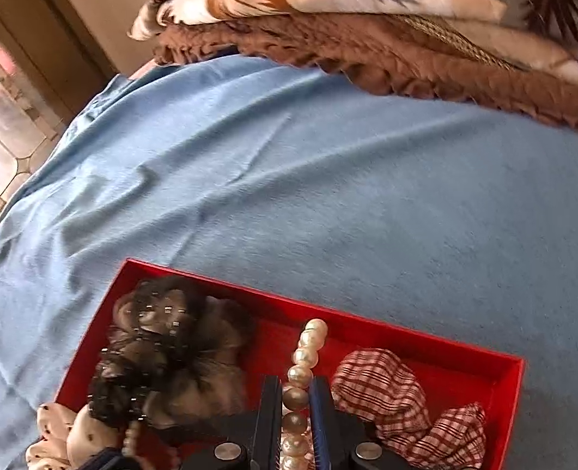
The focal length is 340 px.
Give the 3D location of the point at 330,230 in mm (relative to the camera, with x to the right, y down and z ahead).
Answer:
(27, -3, 218)

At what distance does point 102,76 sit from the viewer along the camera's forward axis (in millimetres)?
851

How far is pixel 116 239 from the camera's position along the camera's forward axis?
0.867 feet

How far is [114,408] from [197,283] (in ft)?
0.262

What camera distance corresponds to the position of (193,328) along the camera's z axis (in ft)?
0.494

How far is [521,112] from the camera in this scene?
0.815 ft

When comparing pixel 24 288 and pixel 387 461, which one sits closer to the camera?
pixel 387 461

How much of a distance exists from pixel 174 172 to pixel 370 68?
0.223 metres

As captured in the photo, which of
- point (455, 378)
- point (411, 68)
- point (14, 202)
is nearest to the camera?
point (455, 378)

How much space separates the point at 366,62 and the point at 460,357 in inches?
11.63

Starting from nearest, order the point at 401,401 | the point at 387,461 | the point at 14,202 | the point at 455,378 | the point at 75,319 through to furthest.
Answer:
the point at 387,461
the point at 401,401
the point at 455,378
the point at 75,319
the point at 14,202

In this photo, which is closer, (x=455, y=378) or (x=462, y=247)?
(x=455, y=378)

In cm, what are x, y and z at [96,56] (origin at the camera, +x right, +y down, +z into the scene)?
(-57.9, -58.4, 80.7)

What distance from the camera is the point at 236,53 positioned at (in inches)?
16.03

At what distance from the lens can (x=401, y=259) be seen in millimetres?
190

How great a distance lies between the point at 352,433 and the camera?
3.12 inches

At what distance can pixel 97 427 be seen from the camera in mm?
128

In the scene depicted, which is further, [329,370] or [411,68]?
[411,68]

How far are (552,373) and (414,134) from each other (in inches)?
7.94

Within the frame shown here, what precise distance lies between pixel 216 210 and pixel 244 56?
23.2 centimetres

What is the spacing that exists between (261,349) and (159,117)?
34.8 centimetres

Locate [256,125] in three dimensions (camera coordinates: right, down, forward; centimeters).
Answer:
(-3.1, -10.9, 31.7)

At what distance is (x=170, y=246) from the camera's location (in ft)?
0.810
